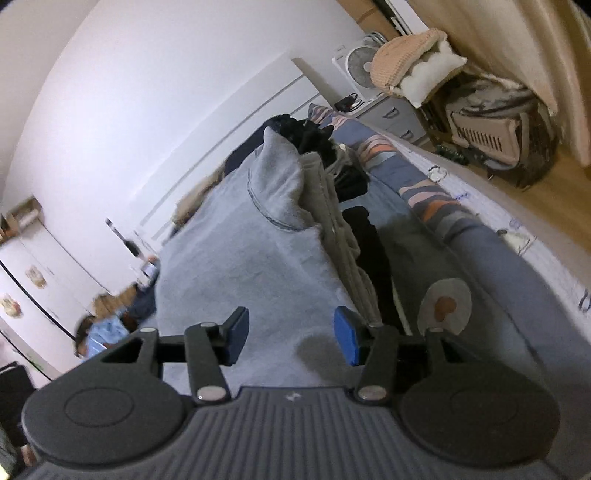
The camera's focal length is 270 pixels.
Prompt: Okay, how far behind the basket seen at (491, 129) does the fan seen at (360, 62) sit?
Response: ~1.8 feet.

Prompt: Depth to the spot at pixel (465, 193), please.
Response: ~1.2 feet.

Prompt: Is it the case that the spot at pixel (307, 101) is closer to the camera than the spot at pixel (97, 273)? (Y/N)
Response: Y.

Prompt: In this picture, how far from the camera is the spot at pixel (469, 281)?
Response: ~0.8 feet.

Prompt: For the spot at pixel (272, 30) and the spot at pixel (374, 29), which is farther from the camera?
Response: The spot at pixel (272, 30).

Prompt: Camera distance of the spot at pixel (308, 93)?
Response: ~5.2 feet.

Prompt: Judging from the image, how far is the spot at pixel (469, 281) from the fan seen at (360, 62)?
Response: ~5.0 feet.

